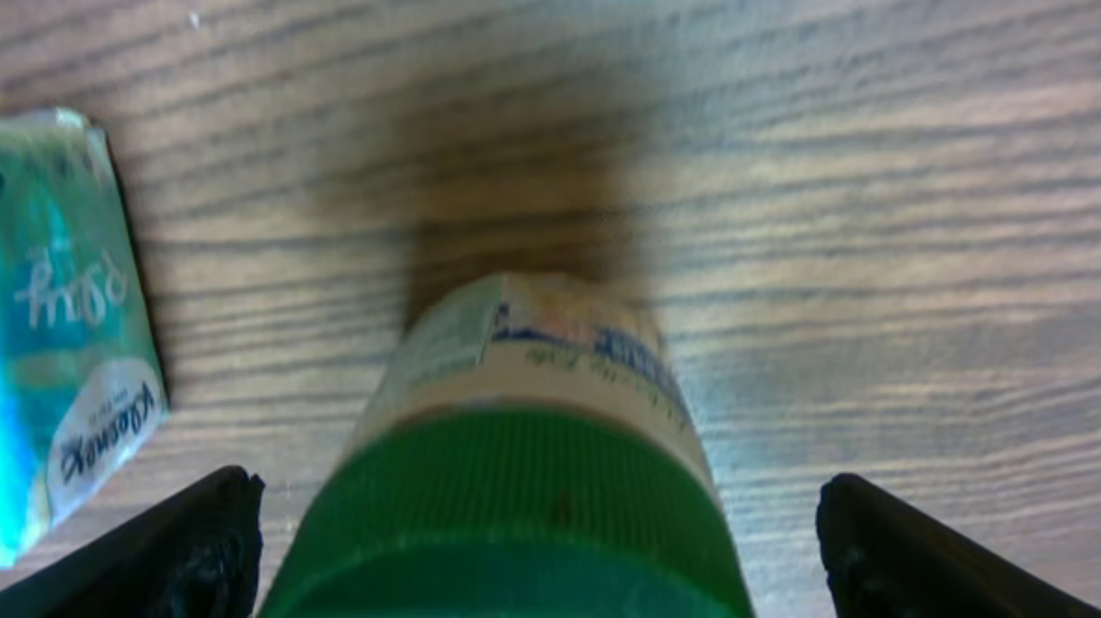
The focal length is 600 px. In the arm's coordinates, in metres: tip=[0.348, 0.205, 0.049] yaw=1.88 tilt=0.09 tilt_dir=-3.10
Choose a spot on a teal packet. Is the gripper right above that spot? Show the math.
Teal packet: at (67, 405)
Spot straight below the gripper: (550, 352)
Offset right in the image ~ -0.091 m
Offset up in the image ~ 0.006 m (as if seen from straight overhead; perspective puts the point's pixel below the landing spot)
Image right, in the arm's axes = (cos(yaw), sin(yaw)) = (cos(1.88), sin(1.88)) = (-0.304, 0.953)
Image up, in the arm's axes = (-sin(yaw), cos(yaw)) = (-0.953, -0.304)
Move = offset right * image right + offset up * image up = -0.091 * (-0.304, 0.953) + 0.006 * (-0.953, -0.304) = (0.022, -0.089) m
Target = tip + move = (0.348, 0.205) + (0.022, -0.089) = (0.370, 0.116) m
Distance to move = sqrt(0.022**2 + (-0.089)**2) = 0.092 m
Lined up (within 0.02 m)? 0.092 >= 0.02, so no
